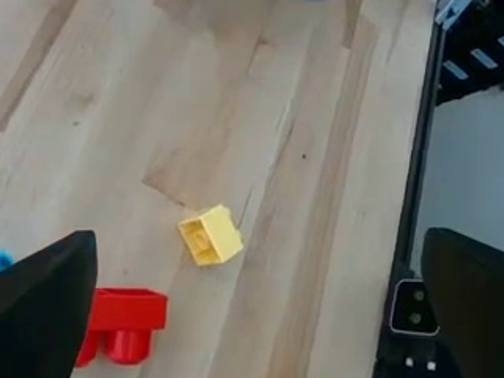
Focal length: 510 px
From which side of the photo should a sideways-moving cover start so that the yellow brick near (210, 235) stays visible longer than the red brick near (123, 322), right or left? left
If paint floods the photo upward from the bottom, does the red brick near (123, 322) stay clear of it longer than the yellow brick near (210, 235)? no
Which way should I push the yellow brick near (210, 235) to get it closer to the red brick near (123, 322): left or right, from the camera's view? left
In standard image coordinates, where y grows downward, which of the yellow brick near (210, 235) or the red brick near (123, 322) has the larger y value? the red brick
